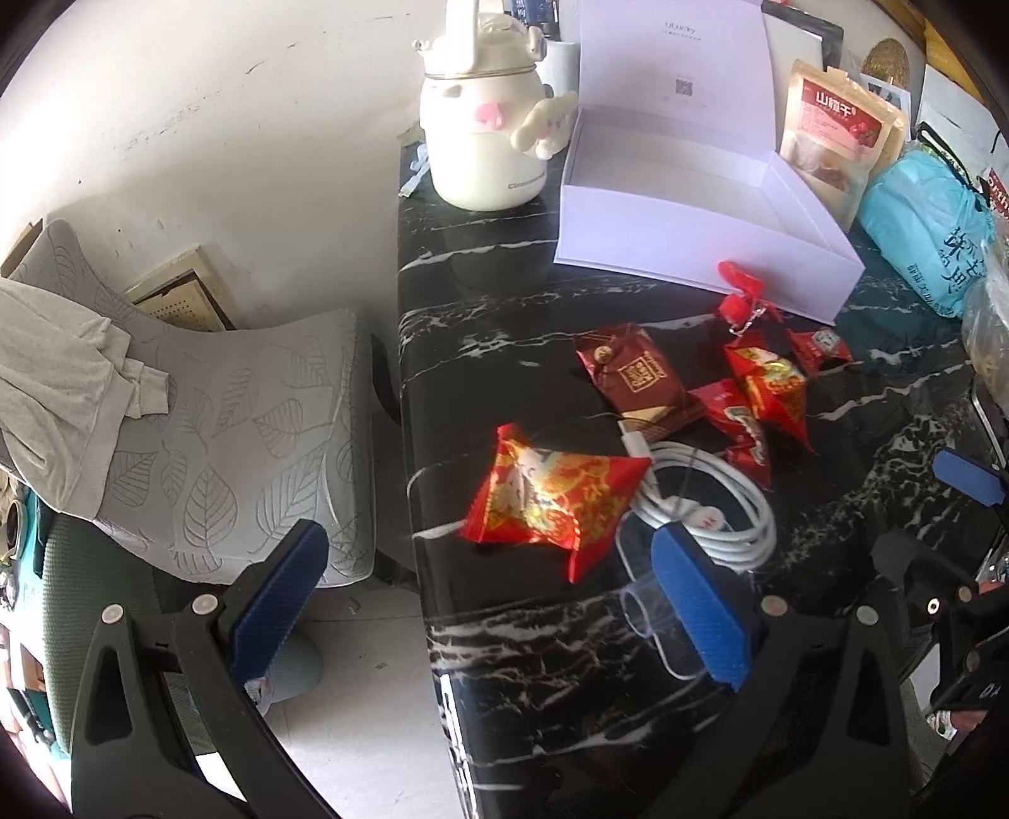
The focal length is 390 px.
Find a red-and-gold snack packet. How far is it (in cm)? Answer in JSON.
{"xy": [569, 501], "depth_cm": 12.2}
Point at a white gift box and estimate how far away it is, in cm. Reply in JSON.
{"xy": [674, 183], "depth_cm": 29.9}
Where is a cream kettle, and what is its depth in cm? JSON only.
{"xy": [492, 126], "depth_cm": 20.4}
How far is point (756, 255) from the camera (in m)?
0.19
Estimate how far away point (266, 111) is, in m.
0.38
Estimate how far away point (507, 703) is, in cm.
11.6
